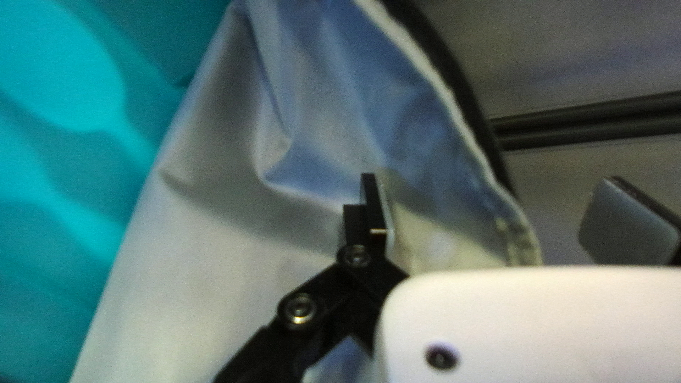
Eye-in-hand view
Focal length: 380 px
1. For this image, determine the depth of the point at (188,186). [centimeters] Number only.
15.1
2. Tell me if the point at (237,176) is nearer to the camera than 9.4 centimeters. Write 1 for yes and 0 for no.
0
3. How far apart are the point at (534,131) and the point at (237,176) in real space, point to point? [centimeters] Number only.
46.4
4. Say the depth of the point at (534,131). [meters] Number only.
0.499
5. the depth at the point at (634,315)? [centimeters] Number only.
7.0
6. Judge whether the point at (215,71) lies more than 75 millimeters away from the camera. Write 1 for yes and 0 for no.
1
